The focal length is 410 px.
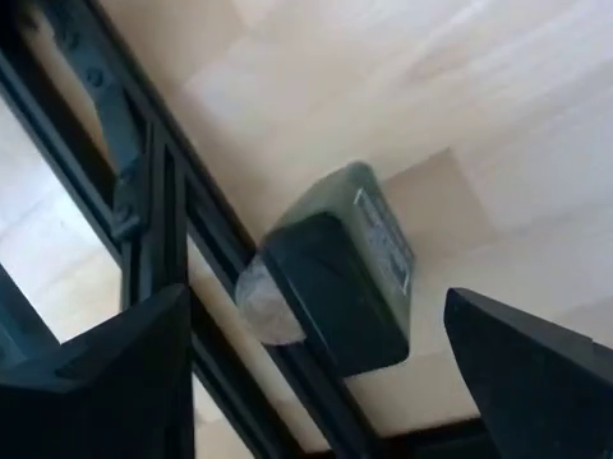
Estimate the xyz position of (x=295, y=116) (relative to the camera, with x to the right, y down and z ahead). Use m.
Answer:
(-0.006, -0.055, 0.201)

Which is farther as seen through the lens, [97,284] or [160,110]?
[97,284]

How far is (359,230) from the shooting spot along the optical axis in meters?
0.14

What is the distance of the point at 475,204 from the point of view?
0.19 meters

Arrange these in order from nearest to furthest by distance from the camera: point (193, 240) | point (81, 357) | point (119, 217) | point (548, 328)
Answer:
point (81, 357) → point (548, 328) → point (119, 217) → point (193, 240)

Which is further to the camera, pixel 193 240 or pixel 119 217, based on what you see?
pixel 193 240

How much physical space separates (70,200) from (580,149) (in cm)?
27.3

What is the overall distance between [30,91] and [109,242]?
0.10m

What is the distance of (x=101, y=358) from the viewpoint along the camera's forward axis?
0.06 metres

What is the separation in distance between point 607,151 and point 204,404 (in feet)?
0.89

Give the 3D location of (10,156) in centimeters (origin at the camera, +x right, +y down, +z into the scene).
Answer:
(-19.6, -4.9, 25.7)

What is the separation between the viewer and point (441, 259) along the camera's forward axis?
0.680ft

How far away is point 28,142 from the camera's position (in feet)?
0.81

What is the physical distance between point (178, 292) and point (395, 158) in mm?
132

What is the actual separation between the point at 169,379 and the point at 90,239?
0.689 feet

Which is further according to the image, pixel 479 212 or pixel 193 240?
pixel 193 240

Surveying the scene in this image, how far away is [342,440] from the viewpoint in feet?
0.79

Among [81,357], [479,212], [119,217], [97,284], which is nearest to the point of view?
[81,357]

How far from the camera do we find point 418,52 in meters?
0.18

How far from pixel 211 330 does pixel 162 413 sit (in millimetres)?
172

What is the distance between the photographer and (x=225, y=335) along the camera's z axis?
0.850ft

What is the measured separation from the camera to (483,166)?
0.616 ft

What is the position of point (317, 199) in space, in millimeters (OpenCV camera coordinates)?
(3, -11, 153)
